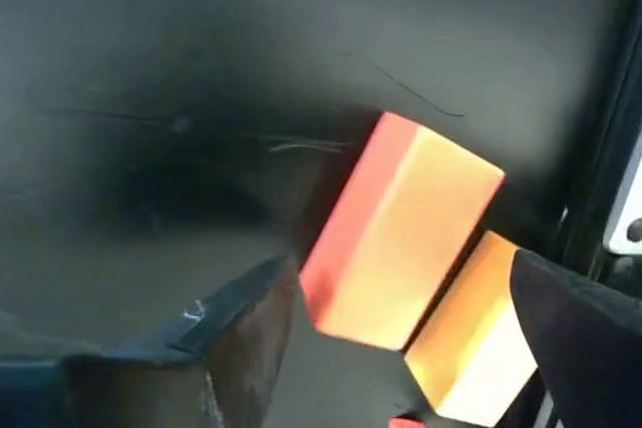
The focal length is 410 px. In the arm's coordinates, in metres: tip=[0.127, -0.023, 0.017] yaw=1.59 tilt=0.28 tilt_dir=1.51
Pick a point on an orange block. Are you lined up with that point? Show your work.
Orange block: at (469, 330)
Going straight down, the gripper lands at: (405, 264)
Gap right in the image ≈ 0.023 m
Gap up in the image ≈ -0.030 m
Image right, in the arm's axes = (cos(yaw), sin(yaw)) = (cos(1.59), sin(1.59)) = (-0.019, 1.000)
Image up, in the arm's axes = (-sin(yaw), cos(yaw)) = (-1.000, -0.019)
Move = gap right * image right + gap up * image up = 0.023 * (-0.019, 1.000) + (-0.030) * (-1.000, -0.019) = (0.030, 0.024) m
Goal = tip + move = (0.127, -0.023) + (0.030, 0.024) = (0.157, 0.001) m
Distance to move = sqrt(0.030^2 + 0.024^2) = 0.038 m
Lined up (within 0.02 m)? 0.038 >= 0.02, so no
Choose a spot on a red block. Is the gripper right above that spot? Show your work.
Red block: at (358, 237)
Going straight down, the gripper lands at: (405, 264)
Gap right in the image ≈ -0.013 m
Gap up in the image ≈ 0.009 m
Image right, in the arm's axes = (cos(yaw), sin(yaw)) = (cos(1.59), sin(1.59)) = (-0.019, 1.000)
Image up, in the arm's axes = (-sin(yaw), cos(yaw)) = (-1.000, -0.019)
Move = gap right * image right + gap up * image up = -0.013 * (-0.019, 1.000) + 0.009 * (-1.000, -0.019) = (-0.009, -0.013) m
Goal = tip + move = (0.127, -0.023) + (-0.009, -0.013) = (0.118, -0.036) m
Distance to move = sqrt((-0.009)^2 + (-0.013)^2) = 0.016 m
Lined up (within 0.02 m)? 0.016 < 0.02, so yes
